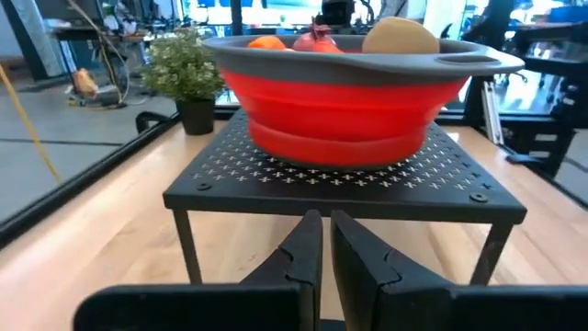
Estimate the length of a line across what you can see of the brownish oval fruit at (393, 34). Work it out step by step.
Actual size ≈ 5.4 cm
Edges: (368, 34), (434, 36)
Apparent size = √((434 - 368)² + (36 - 34)²) = 66 px
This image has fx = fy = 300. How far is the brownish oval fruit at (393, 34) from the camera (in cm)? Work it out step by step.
Distance from the camera = focal length × actual size / apparent size = 300 × 5.4 / 66 = 24.5 cm
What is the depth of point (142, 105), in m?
4.251
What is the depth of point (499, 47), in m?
0.649
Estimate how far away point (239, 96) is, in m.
0.198
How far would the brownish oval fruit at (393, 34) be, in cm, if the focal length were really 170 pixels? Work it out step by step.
Distance from the camera = focal length × actual size / apparent size = 170 × 5.4 / 66 = 13.9 cm
